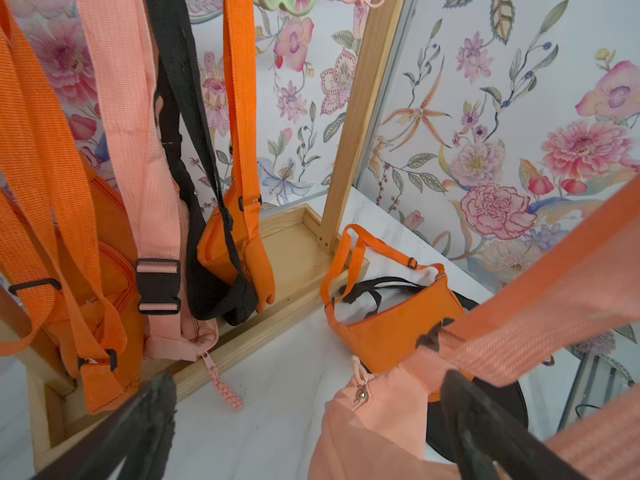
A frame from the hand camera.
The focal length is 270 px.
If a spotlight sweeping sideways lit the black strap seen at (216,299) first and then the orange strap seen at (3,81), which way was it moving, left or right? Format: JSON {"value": "left"}
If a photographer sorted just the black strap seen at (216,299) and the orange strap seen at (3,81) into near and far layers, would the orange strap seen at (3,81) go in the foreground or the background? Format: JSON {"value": "the foreground"}
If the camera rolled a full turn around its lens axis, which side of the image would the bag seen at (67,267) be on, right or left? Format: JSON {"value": "left"}
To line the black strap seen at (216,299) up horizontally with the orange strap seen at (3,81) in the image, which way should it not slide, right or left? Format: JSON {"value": "right"}
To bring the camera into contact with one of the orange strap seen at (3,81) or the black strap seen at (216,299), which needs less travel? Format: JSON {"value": "the orange strap"}
